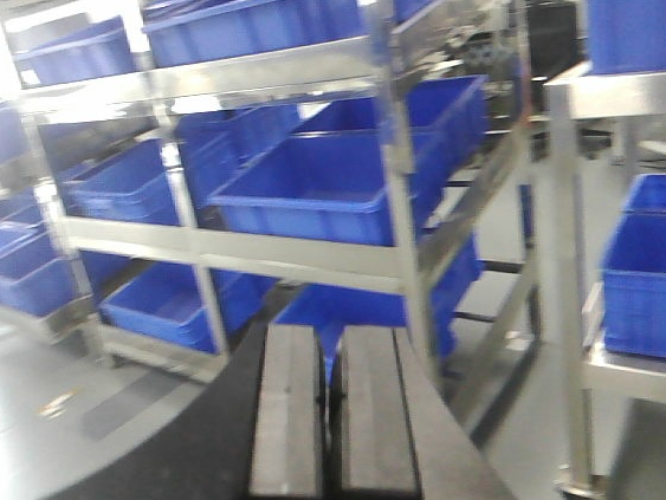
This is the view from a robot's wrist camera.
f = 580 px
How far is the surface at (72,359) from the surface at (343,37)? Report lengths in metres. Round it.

1.55 m

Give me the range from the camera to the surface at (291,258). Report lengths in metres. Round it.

1.30 m

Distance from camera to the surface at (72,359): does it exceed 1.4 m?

yep

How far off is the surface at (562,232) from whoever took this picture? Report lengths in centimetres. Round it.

98 cm

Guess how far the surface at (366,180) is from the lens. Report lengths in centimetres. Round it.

150 cm

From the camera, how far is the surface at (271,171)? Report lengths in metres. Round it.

1.50 m

